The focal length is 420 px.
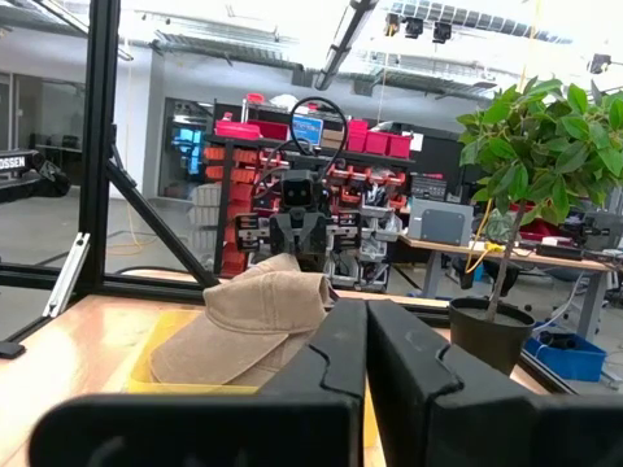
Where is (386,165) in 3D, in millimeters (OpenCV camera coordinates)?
(368, -334, 2064)

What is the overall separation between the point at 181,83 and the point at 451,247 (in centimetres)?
352.0

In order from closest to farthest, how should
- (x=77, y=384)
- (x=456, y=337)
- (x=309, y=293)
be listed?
(x=309, y=293) < (x=77, y=384) < (x=456, y=337)

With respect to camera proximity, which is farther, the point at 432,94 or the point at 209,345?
the point at 432,94

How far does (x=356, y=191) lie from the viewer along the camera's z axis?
2110 millimetres

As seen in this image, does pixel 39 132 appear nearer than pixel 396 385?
No

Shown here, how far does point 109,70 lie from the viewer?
649mm

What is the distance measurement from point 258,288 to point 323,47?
4106 mm

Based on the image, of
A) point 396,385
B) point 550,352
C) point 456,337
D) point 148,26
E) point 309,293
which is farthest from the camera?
point 148,26

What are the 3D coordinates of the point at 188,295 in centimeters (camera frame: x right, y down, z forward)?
(-20.4, 10.3, 71.0)

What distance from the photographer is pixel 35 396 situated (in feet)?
1.38

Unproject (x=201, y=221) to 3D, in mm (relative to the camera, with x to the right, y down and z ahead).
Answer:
(-623, -71, 2426)

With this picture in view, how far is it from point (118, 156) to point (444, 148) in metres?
3.63

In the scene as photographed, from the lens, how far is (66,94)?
13.447 ft

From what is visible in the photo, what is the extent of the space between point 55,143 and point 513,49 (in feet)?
14.43

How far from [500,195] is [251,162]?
1860mm

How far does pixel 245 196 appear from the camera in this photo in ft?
7.51

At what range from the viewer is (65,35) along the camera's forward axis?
401.5 cm

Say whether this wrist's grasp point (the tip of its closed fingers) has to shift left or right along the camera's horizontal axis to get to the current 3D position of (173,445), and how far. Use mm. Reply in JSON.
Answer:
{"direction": "left", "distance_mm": 25}

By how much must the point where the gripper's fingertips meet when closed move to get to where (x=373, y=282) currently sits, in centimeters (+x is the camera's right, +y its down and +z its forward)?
(30.1, 22.8, 202.9)

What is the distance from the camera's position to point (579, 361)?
2072 millimetres

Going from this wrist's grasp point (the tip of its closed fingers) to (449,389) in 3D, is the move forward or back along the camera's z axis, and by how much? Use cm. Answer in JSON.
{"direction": "back", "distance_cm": 5.1}

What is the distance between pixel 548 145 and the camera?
1.491ft

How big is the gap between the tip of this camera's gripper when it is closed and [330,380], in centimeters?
4.9

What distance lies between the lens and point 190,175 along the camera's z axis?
4463 mm

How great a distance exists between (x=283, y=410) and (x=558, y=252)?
2615 mm

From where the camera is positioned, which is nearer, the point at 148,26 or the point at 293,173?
the point at 293,173
